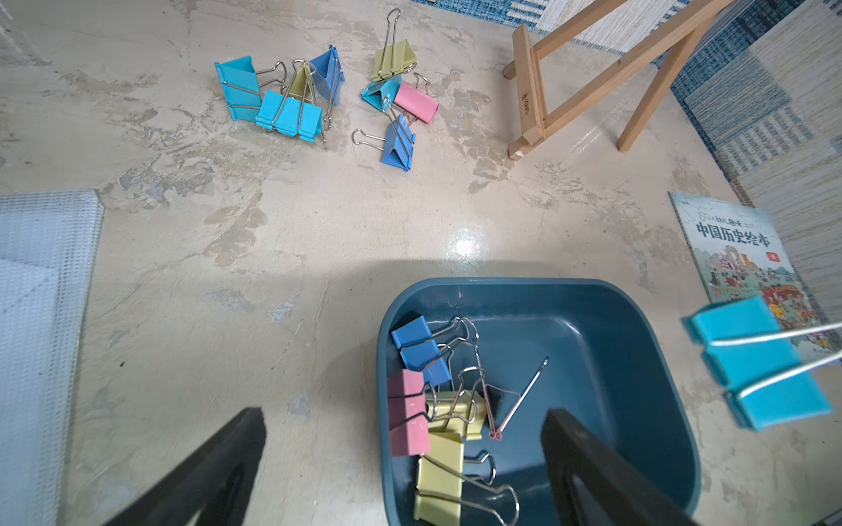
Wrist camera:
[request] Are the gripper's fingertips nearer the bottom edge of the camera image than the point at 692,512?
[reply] No.
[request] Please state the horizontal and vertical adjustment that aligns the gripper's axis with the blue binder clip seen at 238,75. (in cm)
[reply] Left: 14.5 centimeters, up: 10.3 centimeters.
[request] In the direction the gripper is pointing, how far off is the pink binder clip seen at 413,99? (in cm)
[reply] 31.8 centimeters.
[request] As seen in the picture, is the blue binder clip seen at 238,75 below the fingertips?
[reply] No.
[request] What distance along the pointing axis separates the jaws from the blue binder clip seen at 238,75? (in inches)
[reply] 9.0 inches.
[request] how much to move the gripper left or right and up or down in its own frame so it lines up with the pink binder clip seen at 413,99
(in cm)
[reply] Right: 0.7 centimeters, up: 8.4 centimeters.
